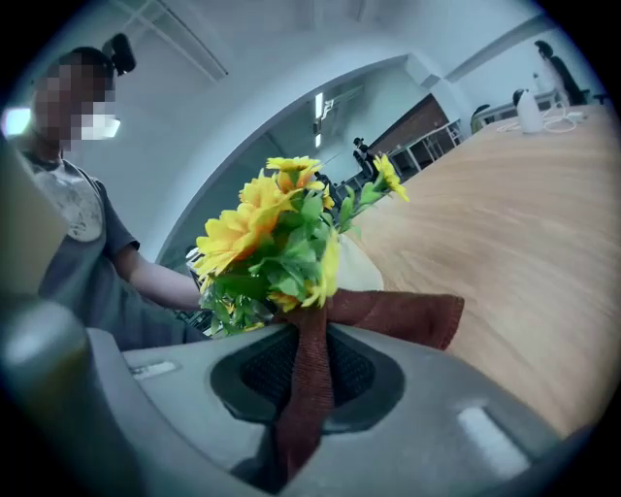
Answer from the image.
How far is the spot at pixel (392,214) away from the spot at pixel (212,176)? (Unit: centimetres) 251
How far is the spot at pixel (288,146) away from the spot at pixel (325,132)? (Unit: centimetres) 147
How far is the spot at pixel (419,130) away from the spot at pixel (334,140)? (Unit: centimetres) 308
